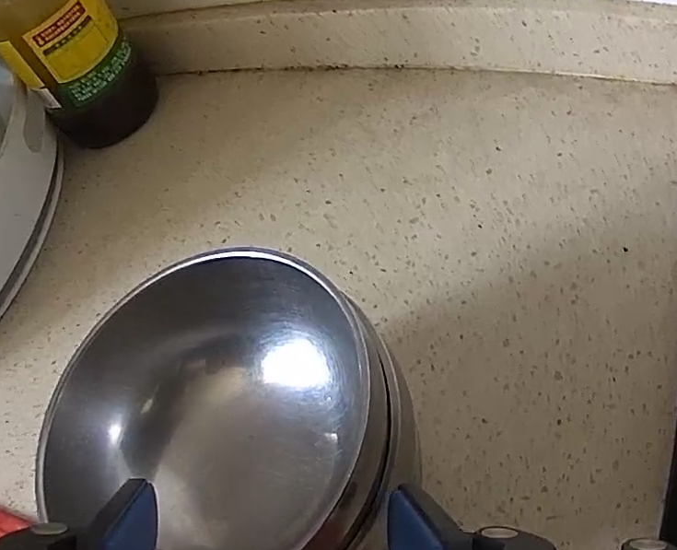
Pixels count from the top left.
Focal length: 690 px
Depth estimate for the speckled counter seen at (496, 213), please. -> ~314 mm
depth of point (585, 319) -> ~274 mm
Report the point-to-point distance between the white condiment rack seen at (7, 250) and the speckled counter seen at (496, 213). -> ~258 mm
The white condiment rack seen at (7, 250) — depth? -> ~349 mm
